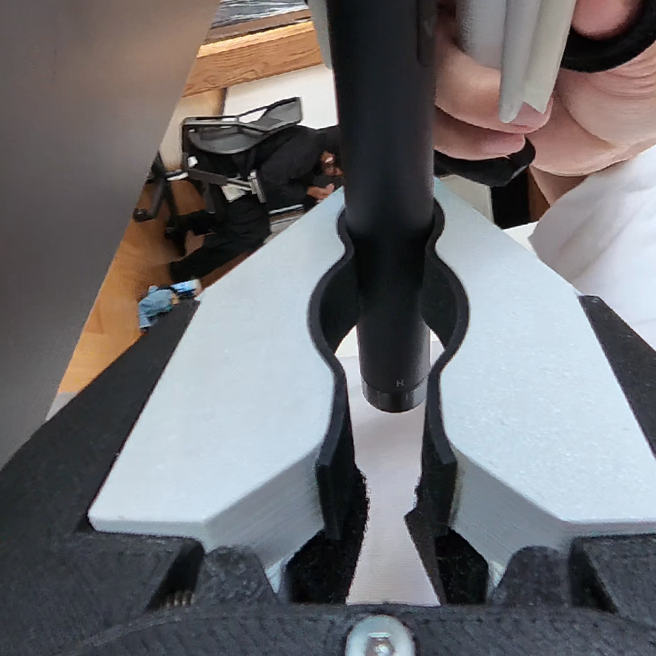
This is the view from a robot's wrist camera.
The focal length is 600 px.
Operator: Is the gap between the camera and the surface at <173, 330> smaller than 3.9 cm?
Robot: no
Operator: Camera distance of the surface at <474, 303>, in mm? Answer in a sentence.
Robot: The depth of the surface at <474, 303> is 93 mm.
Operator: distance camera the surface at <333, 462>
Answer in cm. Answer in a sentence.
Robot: Looking through the camera, the surface at <333, 462> is about 8 cm away.
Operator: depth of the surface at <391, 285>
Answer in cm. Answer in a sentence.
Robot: The surface at <391, 285> lies at roughly 11 cm from the camera.
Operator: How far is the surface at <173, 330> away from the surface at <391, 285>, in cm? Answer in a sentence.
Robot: The real-world distance between the surface at <173, 330> and the surface at <391, 285> is approximately 4 cm.
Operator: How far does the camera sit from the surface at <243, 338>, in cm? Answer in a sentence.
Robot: In this image, the depth of the surface at <243, 338> is roughly 9 cm.
